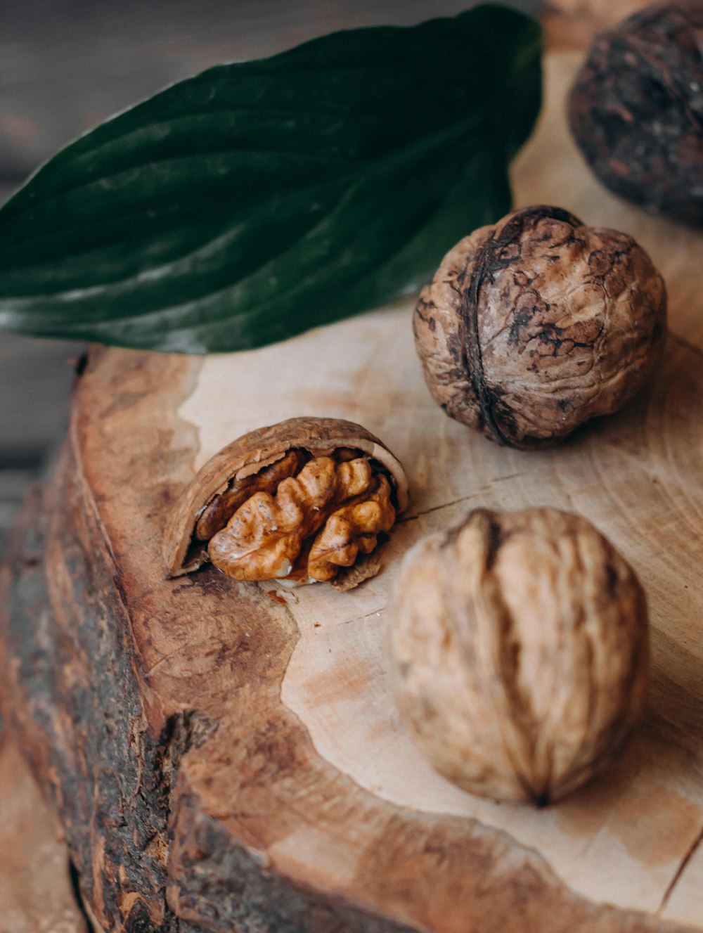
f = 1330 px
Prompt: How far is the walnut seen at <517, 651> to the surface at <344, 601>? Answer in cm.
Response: Somewhere around 3.9 cm.

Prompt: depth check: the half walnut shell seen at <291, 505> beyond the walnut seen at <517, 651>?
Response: yes

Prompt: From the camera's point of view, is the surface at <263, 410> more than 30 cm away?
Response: no

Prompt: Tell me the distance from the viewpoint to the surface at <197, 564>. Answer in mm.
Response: Looks like 201 mm.

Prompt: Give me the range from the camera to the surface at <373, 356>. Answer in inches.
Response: Estimated at 9.5 in.

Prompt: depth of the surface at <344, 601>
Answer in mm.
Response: Around 199 mm.

